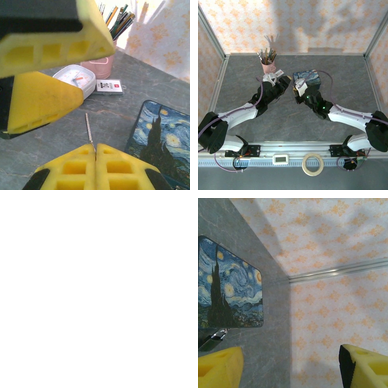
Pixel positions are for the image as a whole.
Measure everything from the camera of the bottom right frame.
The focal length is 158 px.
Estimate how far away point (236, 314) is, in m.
0.261
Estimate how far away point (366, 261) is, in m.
0.752
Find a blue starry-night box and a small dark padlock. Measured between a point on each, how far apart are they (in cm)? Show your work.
Blue starry-night box: at (228, 286), depth ≈ 25.1 cm
Small dark padlock: at (211, 341), depth ≈ 26.5 cm
Offset in the image plane ≈ 9.8 cm
Depth offset = 26.5 − 25.1 = 1.4 cm
Total distance = √(offset in the image plane² + depth offset²) = √(9.8² + 1.4²) = 9.9 cm
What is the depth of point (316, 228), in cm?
57.0
